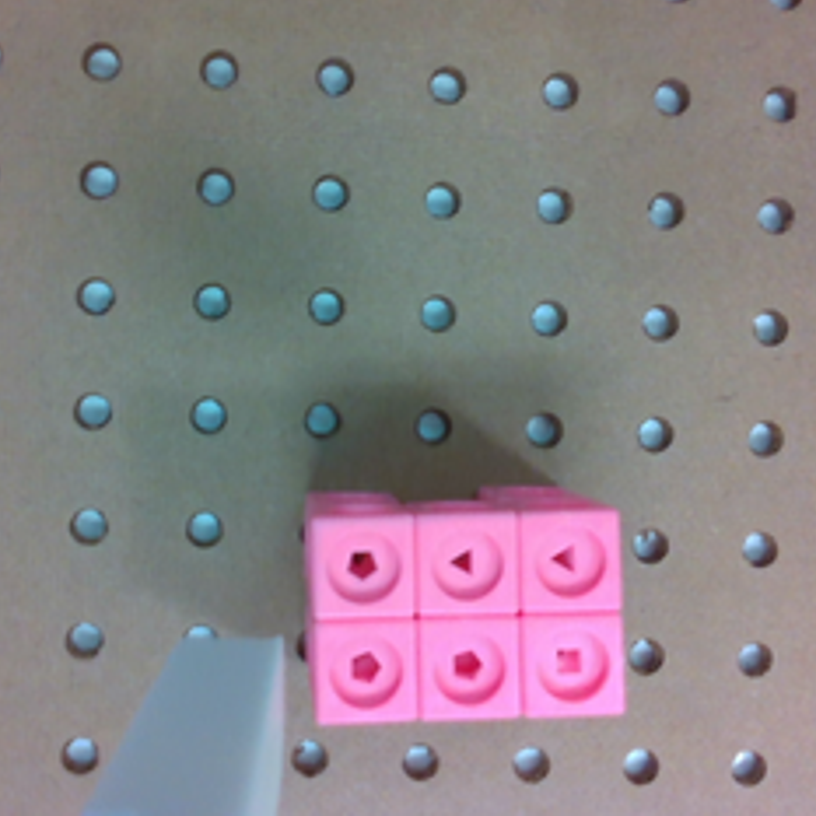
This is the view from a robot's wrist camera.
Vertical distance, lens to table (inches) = 9.4
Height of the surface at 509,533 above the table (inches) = 1.6
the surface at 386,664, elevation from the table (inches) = 1.5
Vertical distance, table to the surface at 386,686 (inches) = 1.5
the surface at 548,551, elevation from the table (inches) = 1.5
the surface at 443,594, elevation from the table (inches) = 1.6
